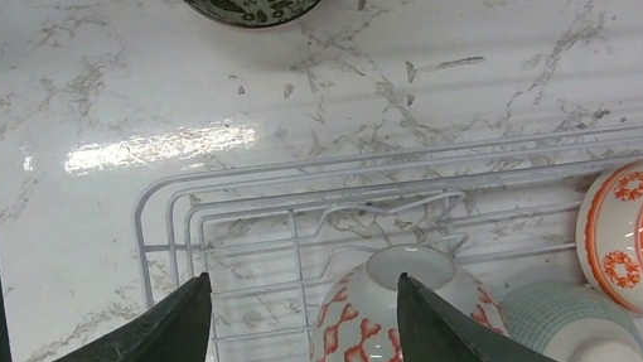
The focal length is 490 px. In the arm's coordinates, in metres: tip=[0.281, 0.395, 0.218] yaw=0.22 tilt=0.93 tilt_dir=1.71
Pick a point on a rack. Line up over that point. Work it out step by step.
Rack: at (274, 231)
Going straight down, the gripper lands at: (275, 268)
Gap right in the picture ~ -0.001 m
Gap up in the picture ~ 0.027 m
Picture right, in the arm's axes = (cos(yaw), sin(yaw)) = (cos(0.22), sin(0.22)) = (0.976, 0.218)
Picture up, in the arm's axes = (-sin(yaw), cos(yaw)) = (-0.218, 0.976)
Move = gap right * picture right + gap up * picture up = -0.001 * (0.976, 0.218) + 0.027 * (-0.218, 0.976) = (-0.007, 0.026) m
New position = tip + move = (0.281, 0.395) + (-0.007, 0.026) = (0.274, 0.421) m
Distance to move = sqrt((-0.007)**2 + 0.026**2) = 0.027 m
Lined up before moving (within 0.02 m)? 0.027 >= 0.02, so no
